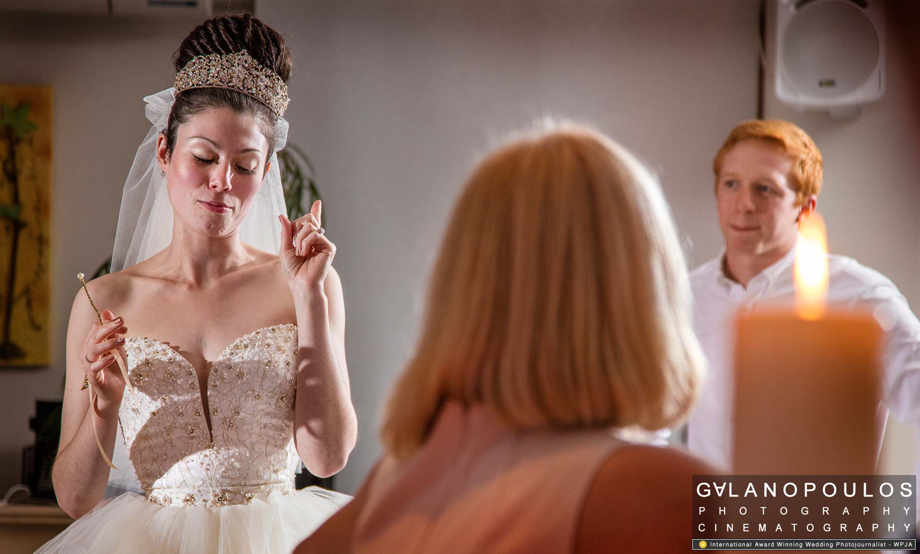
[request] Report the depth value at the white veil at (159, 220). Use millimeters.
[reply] Estimated at 1610 mm.
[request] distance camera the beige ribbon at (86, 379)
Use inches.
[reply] 54.8 in, roughly.
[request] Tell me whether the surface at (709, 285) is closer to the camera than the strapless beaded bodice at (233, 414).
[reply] No.
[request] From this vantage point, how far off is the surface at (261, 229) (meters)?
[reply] 1.646 m, roughly.
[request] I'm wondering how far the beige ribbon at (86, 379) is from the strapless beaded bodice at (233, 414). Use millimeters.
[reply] Roughly 182 mm.
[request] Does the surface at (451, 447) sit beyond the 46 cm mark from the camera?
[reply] Yes.
